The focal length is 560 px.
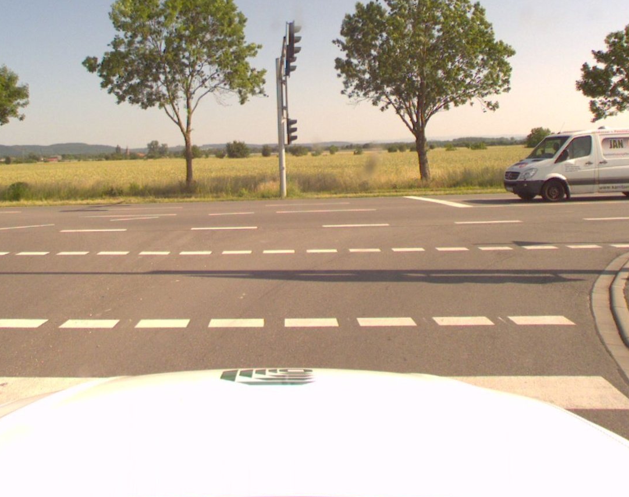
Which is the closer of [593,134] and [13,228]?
[13,228]

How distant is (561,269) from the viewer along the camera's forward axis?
25.3 feet

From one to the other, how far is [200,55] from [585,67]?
24.3 metres

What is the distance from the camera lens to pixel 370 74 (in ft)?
116

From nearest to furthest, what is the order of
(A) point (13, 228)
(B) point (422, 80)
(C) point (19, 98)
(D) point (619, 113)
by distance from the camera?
(A) point (13, 228), (B) point (422, 80), (C) point (19, 98), (D) point (619, 113)

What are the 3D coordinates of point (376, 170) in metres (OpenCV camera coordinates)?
(4.22, -5.49, 40.15)

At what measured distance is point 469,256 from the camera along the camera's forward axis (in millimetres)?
8741

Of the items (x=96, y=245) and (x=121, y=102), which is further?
(x=121, y=102)

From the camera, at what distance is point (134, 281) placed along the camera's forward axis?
7088 millimetres

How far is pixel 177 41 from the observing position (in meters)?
28.8

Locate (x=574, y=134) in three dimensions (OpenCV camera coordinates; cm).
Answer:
(810, -361, 1834)

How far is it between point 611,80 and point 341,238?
31.3 meters

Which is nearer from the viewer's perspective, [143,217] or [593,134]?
[143,217]

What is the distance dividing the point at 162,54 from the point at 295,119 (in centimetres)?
1073

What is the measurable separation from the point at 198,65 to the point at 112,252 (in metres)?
27.7

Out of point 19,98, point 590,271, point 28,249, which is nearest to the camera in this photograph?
point 590,271

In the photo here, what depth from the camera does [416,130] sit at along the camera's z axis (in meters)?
34.4

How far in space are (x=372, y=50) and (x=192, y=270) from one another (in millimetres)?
27859

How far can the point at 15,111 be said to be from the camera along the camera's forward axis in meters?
33.9

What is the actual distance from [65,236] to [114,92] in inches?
966

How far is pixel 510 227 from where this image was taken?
12.2 m

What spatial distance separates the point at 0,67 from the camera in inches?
1295

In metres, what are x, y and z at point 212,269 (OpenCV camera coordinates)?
(-1.43, 0.28, 7.81)
